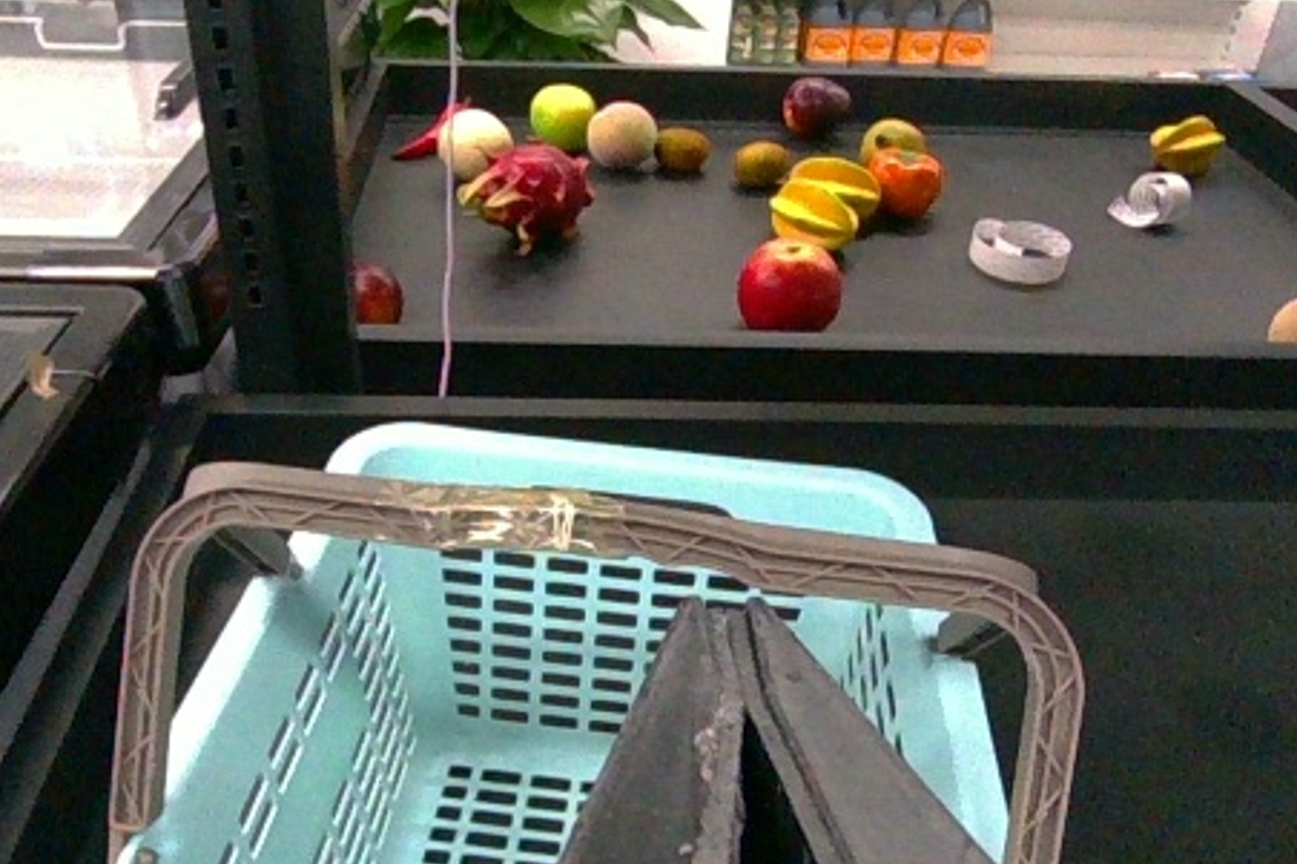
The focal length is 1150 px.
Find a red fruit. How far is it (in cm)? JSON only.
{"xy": [790, 288], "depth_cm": 104.5}
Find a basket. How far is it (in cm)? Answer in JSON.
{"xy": [397, 724], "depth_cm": 60.3}
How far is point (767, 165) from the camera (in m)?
1.363
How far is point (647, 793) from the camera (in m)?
0.072
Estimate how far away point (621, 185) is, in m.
1.377
